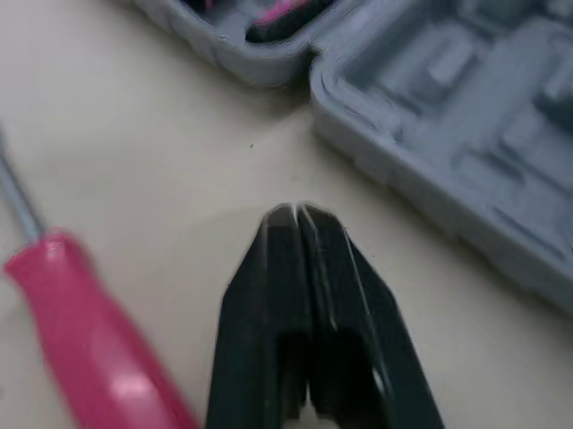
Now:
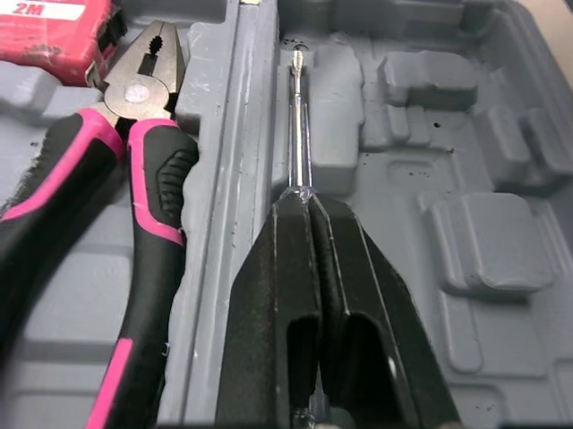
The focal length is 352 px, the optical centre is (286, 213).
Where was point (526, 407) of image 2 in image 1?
out of view
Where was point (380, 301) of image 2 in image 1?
on the gripper
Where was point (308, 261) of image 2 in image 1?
on the gripper
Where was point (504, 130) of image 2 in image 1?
out of view
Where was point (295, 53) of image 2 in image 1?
out of view
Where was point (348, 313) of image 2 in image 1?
on the gripper
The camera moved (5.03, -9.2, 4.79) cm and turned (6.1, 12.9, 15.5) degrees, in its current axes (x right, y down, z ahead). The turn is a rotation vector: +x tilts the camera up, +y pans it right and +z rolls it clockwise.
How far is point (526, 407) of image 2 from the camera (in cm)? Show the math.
Match in image 1: out of view, so can't triangulate
Estimated depth ≈ 9.3 cm
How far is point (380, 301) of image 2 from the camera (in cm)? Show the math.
Match in image 1: it moves with the camera, so can't triangulate
Estimated depth ≈ 5.8 cm
